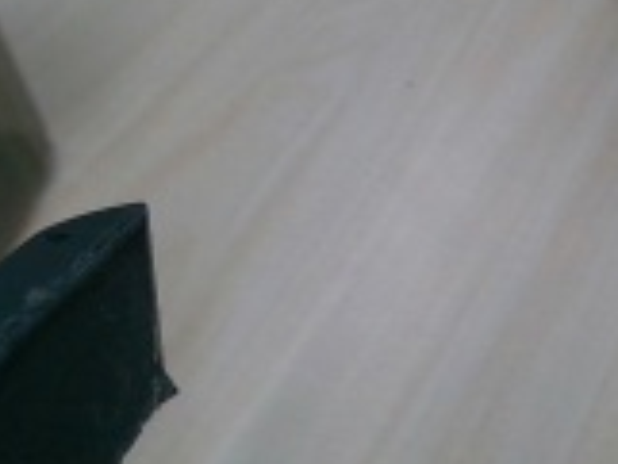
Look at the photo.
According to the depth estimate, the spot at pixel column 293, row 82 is 301 millimetres from the camera.
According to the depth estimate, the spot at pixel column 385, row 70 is 295 millimetres from the camera.
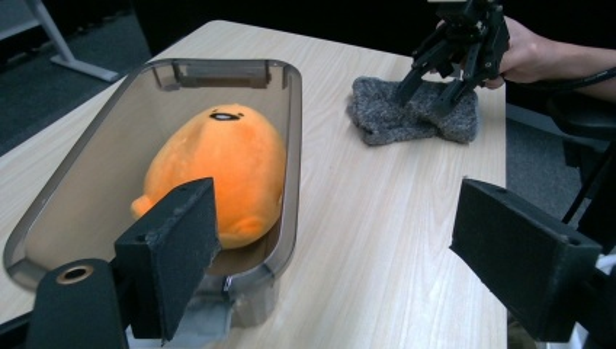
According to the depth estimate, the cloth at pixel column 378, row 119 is 415 millimetres from the camera.
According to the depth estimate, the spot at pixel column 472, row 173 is 390 millimetres from the camera.
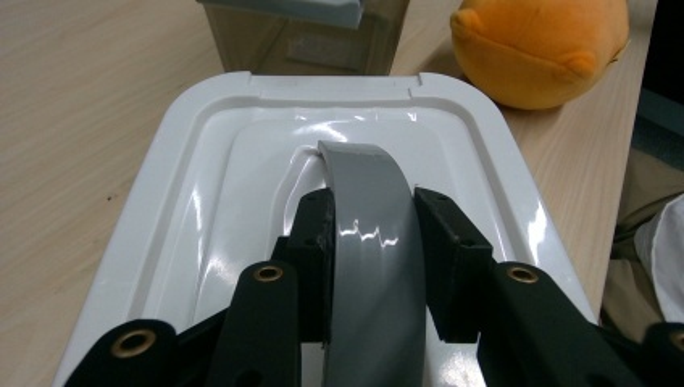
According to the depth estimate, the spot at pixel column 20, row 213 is 214 millimetres from the camera.
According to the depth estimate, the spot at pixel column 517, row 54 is 253 millimetres from the camera.
